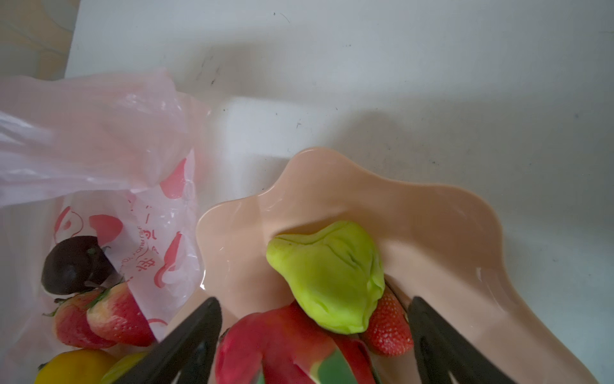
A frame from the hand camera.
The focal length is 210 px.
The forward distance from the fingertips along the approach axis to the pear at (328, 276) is 0.029 m.
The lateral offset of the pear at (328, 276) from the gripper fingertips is 0.010 m to the right.
